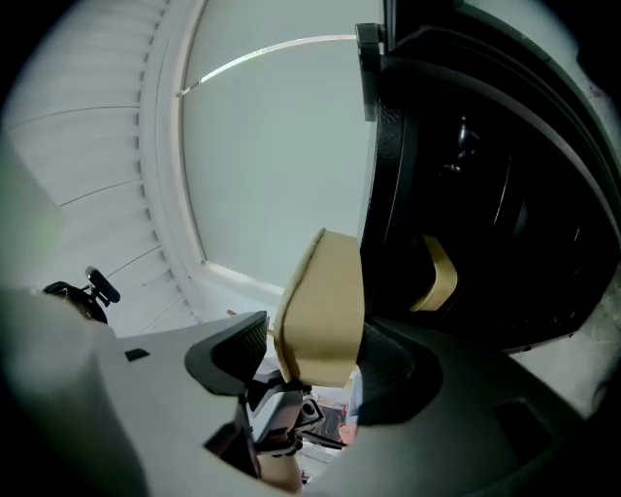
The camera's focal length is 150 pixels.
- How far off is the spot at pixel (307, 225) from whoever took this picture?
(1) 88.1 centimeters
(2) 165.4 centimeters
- (1)
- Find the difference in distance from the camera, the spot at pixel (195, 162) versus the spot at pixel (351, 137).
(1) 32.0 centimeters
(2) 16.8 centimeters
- (1)
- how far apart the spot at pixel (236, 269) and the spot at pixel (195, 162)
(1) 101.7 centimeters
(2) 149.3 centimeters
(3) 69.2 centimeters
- (1)
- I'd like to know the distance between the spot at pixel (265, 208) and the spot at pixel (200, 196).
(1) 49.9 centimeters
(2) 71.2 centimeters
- (2)
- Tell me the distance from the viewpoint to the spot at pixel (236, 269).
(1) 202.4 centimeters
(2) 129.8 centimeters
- (2)
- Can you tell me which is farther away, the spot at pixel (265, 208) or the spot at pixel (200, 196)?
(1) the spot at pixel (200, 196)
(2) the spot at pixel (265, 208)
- (1)
